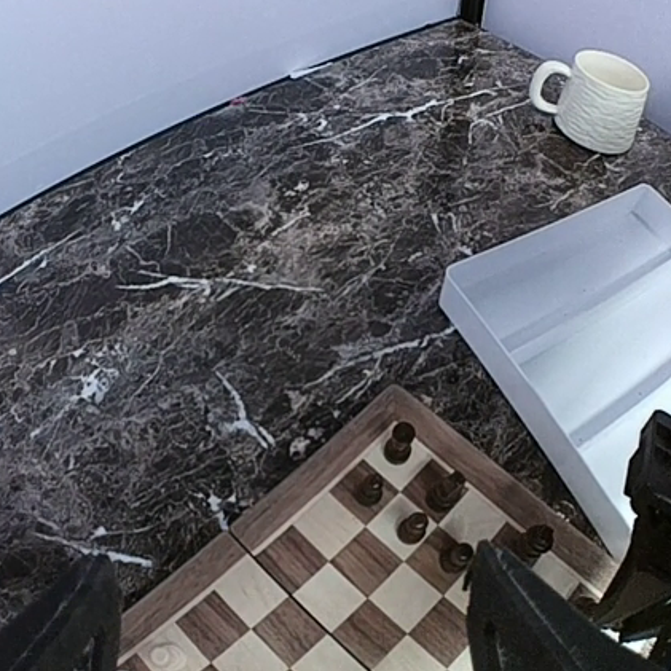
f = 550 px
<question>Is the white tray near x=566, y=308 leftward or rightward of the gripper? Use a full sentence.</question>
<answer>Compared with the jaws, the white tray is off to the right.</answer>
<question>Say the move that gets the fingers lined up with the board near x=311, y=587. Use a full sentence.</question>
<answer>Relative to where the gripper currently aims, the board near x=311, y=587 lies 1.4 cm right and 17.2 cm down.</answer>
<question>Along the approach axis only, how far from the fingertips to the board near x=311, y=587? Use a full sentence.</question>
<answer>The board near x=311, y=587 lies ahead of the gripper tips, along the gripper axis, by 12.1 cm.</answer>
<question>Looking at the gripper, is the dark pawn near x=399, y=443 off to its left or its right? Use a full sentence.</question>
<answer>The lateral correction needed for the dark pawn near x=399, y=443 is to the right.</answer>
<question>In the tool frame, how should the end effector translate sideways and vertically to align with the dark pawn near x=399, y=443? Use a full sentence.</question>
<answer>Aligning the claw with the dark pawn near x=399, y=443 in the gripper's frame takes 6.6 cm right and 12.0 cm down.</answer>
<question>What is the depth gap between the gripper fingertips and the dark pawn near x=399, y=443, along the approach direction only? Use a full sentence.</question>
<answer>Only counting the approach direction, the dark pawn near x=399, y=443 is forward of the fingertip plane by 18.6 cm.</answer>
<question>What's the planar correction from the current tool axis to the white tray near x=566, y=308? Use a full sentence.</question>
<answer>To center the white tray near x=566, y=308 on the tool axis, the gripper moves 22.7 cm right and 8.7 cm down.</answer>
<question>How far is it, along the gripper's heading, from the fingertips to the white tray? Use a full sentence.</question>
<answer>The forward distance from the fingertips along the tool axis to the white tray is 30.2 cm.</answer>
